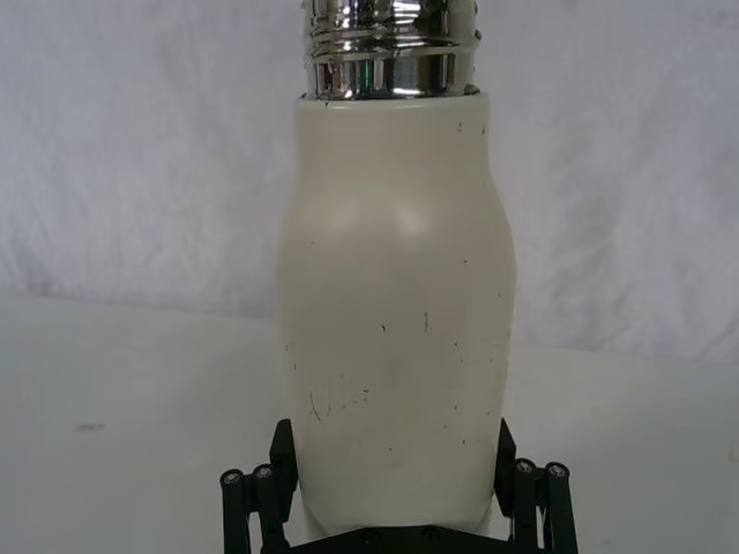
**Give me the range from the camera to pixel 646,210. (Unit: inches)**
15.0 in

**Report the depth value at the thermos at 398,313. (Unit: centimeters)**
11.0 cm

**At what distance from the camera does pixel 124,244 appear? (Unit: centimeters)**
52.3 cm

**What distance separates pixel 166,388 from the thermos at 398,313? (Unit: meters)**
0.295 m

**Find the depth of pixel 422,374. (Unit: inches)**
4.6 in

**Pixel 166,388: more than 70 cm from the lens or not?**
No

